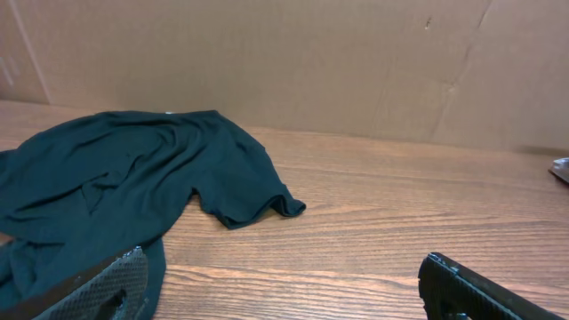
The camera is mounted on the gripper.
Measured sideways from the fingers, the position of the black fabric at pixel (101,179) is 23.5 cm left.
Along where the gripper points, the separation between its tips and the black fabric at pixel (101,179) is 24.7 cm.
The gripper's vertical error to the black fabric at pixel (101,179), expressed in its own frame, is 11.0 cm down.
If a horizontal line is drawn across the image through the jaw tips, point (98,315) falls below it.
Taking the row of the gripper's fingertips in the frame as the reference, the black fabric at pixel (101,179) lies above it.
